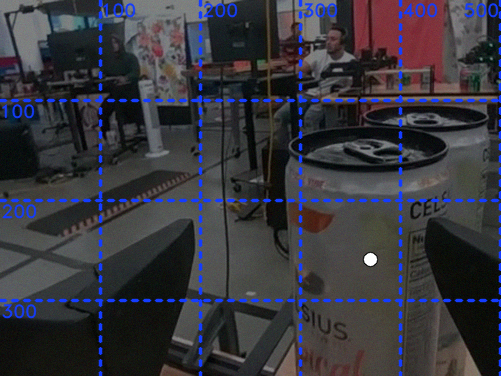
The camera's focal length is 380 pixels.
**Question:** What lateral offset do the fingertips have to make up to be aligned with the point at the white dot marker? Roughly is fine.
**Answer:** 2 cm right

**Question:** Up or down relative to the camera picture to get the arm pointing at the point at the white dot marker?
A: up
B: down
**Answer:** B

